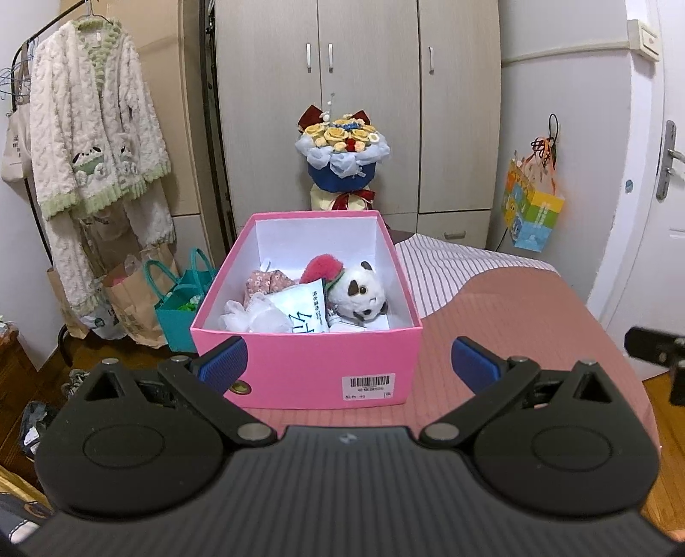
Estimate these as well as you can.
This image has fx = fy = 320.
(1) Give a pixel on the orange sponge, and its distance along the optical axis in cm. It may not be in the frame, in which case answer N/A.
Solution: N/A
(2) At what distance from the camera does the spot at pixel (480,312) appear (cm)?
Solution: about 44.1 centimeters
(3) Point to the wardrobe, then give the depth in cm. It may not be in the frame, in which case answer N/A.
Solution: (355,86), 95.8 centimeters
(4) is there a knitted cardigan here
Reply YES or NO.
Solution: YES
